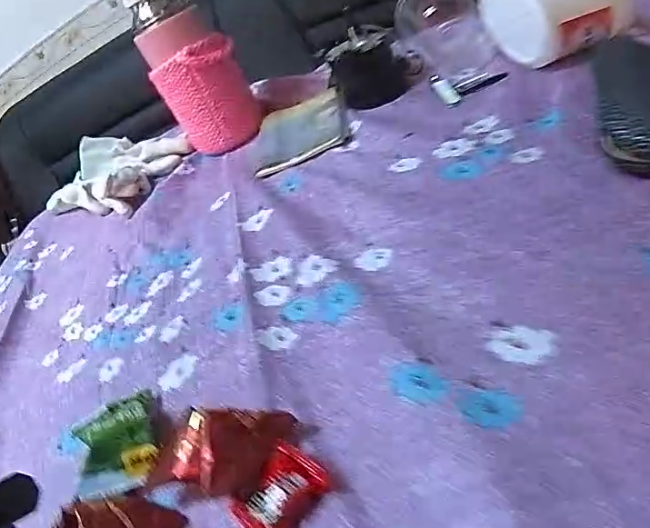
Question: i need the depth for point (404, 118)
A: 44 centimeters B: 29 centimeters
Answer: A

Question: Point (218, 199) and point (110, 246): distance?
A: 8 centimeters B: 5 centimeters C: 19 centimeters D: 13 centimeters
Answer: D

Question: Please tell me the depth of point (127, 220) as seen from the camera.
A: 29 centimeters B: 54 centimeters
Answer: B

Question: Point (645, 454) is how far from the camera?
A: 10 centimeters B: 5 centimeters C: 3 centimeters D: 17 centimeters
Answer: D

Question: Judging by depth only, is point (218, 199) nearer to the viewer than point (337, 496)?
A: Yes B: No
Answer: B

